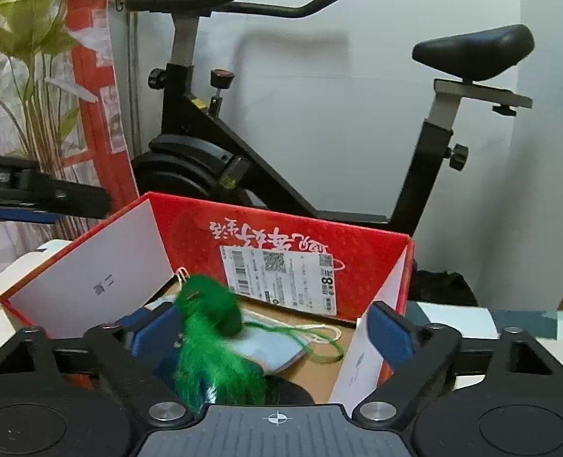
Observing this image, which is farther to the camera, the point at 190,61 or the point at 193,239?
the point at 190,61

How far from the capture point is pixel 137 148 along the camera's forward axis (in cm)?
111.1

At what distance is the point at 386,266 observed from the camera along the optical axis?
1.075 ft

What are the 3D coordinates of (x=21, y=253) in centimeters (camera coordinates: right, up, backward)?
(-46.5, -4.6, -51.7)

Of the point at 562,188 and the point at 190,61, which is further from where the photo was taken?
the point at 190,61

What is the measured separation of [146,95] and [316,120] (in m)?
0.578

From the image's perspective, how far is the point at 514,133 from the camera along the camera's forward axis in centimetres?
79.1

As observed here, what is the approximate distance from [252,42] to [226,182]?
1.505 ft

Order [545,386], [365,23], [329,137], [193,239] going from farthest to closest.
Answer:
[329,137] → [365,23] → [193,239] → [545,386]

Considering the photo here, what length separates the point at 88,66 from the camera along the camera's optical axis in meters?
0.587

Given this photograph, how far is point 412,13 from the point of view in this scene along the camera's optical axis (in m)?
0.764

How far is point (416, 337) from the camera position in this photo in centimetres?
9.6

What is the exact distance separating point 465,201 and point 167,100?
868mm

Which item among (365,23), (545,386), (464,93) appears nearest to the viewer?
(545,386)

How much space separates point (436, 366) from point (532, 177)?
0.807 m

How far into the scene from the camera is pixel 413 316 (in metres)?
0.405

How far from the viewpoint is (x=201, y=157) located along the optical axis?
820 millimetres

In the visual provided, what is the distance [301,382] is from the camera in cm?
32.1

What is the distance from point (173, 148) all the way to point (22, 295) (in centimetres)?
63.5

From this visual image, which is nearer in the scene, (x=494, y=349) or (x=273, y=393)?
(x=494, y=349)

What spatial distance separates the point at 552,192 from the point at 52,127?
948 millimetres

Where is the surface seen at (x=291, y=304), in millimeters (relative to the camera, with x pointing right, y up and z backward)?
(11, -85, -393)

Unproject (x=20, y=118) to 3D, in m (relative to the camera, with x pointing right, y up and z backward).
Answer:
(-0.446, 0.187, -0.472)
